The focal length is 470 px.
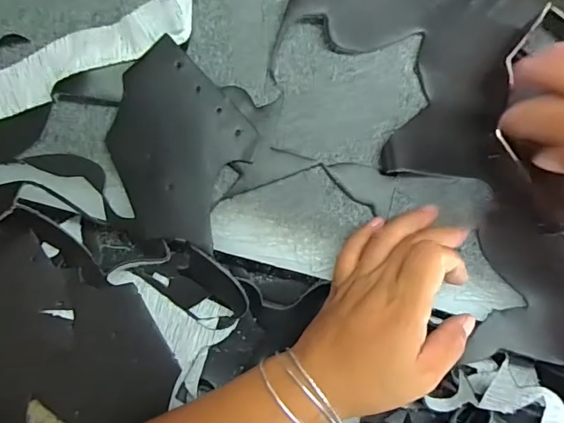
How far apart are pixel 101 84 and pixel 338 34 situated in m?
0.17

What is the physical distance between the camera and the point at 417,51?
1.169 feet

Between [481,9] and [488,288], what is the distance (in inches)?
7.69

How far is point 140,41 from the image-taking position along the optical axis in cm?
34.0

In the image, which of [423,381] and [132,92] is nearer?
[423,381]

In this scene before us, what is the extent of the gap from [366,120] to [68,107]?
0.694ft

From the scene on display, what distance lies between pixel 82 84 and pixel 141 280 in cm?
14.5

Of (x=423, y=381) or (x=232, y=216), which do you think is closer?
(x=423, y=381)

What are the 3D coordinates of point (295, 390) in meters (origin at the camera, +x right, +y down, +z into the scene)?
(0.008, 0.109, 0.275)

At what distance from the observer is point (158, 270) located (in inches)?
14.38

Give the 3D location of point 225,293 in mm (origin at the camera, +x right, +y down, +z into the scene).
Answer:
(-43, 63, 352)

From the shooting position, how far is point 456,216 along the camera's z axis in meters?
0.34

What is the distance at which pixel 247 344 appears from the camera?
36.5 centimetres

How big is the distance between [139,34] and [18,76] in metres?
0.09

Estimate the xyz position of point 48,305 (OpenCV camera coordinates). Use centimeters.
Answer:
(-17.4, 7.1, 33.8)

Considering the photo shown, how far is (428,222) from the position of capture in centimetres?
32.8

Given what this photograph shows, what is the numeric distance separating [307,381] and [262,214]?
0.397ft

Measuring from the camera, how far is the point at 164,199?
0.33 meters

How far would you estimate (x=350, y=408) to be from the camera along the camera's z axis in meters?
0.28

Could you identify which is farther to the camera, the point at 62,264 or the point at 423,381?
the point at 62,264

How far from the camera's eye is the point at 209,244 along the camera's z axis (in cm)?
33.3

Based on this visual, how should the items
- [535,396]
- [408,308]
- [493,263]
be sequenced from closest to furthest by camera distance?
1. [408,308]
2. [535,396]
3. [493,263]

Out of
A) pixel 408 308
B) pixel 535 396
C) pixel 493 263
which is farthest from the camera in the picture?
pixel 493 263
